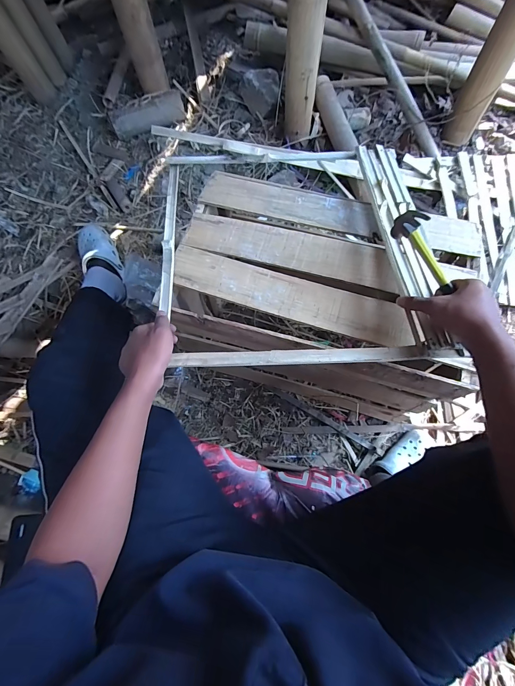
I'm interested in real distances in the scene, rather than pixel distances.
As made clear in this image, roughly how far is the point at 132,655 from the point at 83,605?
0.286ft

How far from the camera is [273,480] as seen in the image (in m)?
0.587

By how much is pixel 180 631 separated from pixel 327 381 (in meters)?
0.656

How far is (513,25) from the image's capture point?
0.835m

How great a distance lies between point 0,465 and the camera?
2.623 feet

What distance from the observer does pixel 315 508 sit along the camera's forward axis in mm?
562

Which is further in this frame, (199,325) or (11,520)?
(11,520)

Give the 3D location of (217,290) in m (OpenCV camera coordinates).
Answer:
(-0.075, -0.099, 0.594)

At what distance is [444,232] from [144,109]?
3.446 ft

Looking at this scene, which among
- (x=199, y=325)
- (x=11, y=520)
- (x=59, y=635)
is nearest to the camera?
(x=59, y=635)

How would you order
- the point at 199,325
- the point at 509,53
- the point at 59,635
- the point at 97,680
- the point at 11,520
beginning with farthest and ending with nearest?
1. the point at 509,53
2. the point at 11,520
3. the point at 199,325
4. the point at 59,635
5. the point at 97,680

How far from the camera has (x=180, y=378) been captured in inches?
34.68

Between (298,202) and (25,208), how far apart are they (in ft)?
3.212

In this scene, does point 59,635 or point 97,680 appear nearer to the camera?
point 97,680

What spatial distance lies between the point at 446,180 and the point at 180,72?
1034mm

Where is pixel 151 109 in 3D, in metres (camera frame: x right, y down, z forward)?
(-0.366, -0.807, 1.083)

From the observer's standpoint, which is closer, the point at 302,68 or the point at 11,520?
the point at 11,520

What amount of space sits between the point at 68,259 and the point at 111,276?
0.218 meters

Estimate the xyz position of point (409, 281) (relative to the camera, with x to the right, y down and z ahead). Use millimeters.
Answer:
(264, -108, 545)

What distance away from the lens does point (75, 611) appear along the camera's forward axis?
1.009 feet

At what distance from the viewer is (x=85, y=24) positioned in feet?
4.335

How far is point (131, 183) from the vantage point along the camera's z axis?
108.9cm

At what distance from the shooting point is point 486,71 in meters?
0.927
